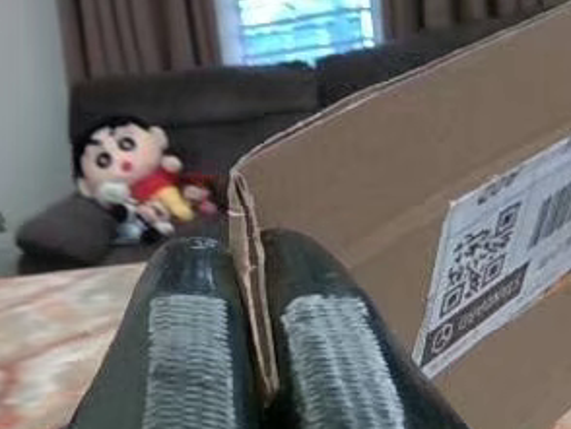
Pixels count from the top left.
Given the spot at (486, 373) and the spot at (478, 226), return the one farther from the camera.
I think the spot at (486, 373).

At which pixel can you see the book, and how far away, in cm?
This photo doesn't show any book.

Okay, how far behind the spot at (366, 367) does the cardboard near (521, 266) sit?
The cardboard near (521, 266) is 13.0 cm farther back.

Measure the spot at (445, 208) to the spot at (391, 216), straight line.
About 1.9 cm apart.

